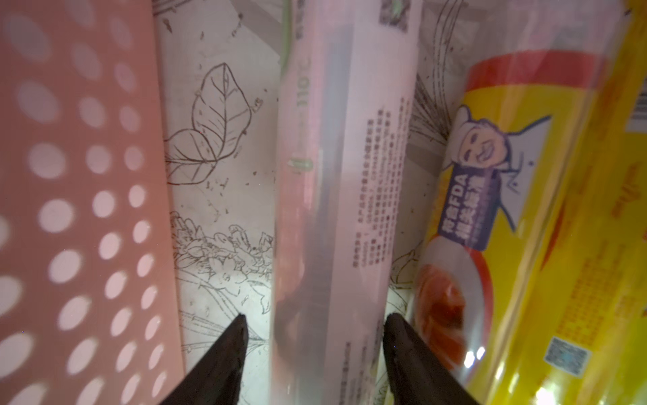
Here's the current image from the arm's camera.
shift to point the gripper at the basket at [70, 175] (cm) ... 7.6 left, 6.3 up
the whitish roll at [343, 175] vertical alignment error from the gripper's centerline, hand camera (cm) ... 6.4 up
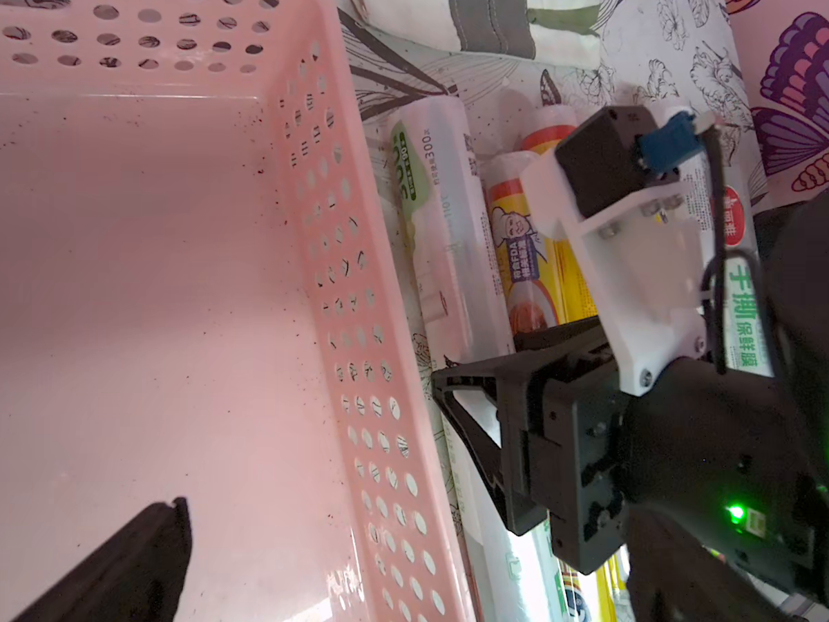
shift to point the gripper at the white screwed bracket at [627, 263] (cm) ... 7.7 right, 1.6 up
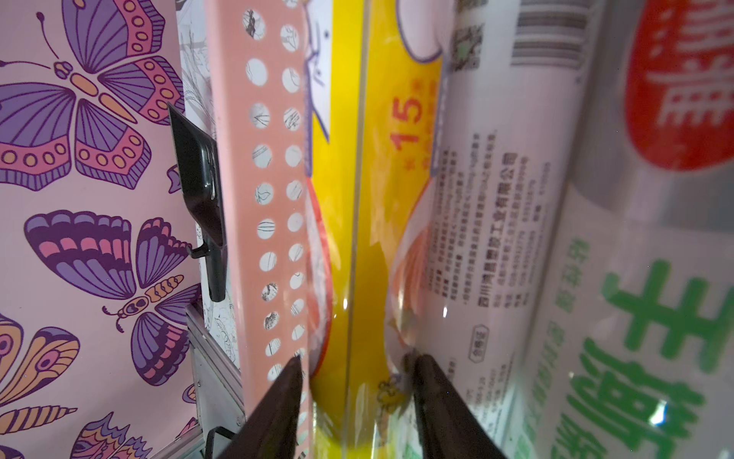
shift to point the gripper at the yellow roll at [349, 238] (cm) ... 0.4 left, 5.5 up
